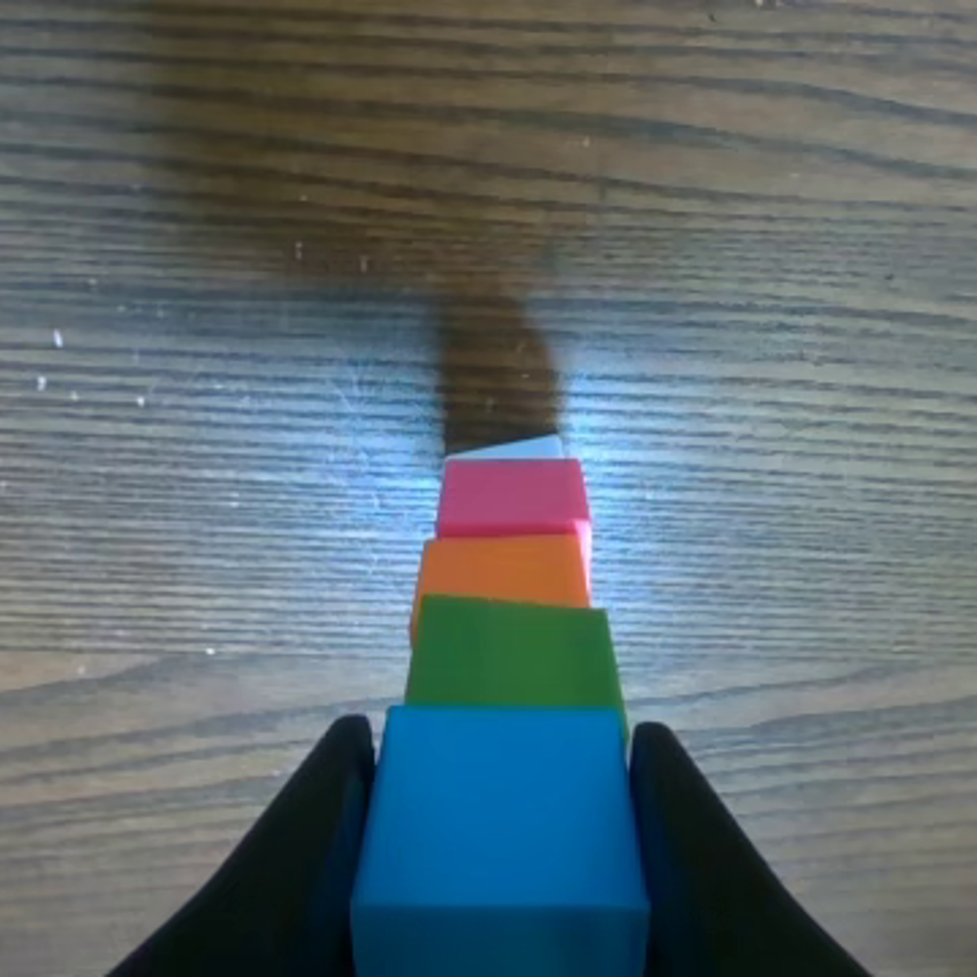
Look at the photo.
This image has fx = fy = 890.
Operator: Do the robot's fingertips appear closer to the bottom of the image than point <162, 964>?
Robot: no
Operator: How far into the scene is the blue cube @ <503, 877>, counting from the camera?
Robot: 0.08 meters
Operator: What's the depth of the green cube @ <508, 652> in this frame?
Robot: 0.12 meters
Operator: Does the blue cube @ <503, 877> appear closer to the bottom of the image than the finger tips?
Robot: yes
